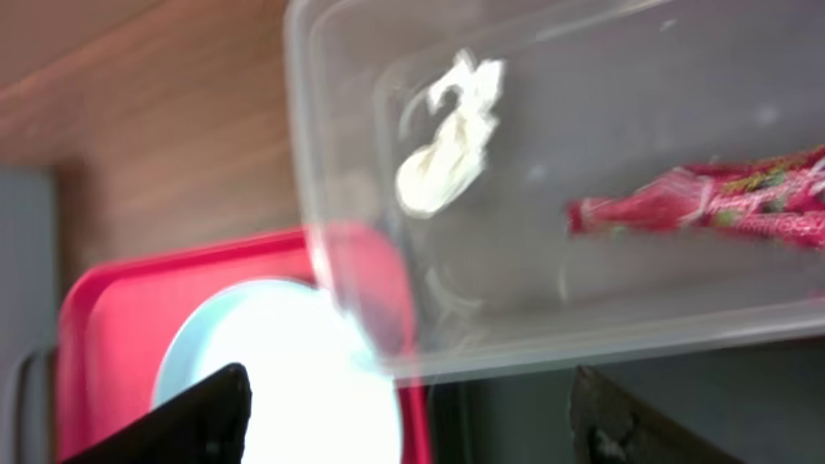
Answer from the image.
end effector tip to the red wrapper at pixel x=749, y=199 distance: 8.4 inches.
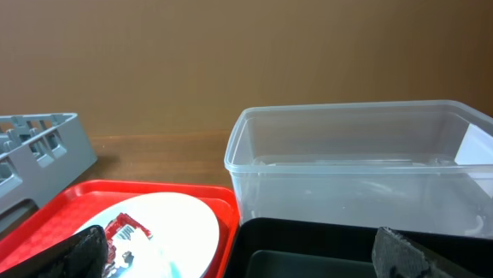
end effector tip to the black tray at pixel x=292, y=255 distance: 9.5 inches.
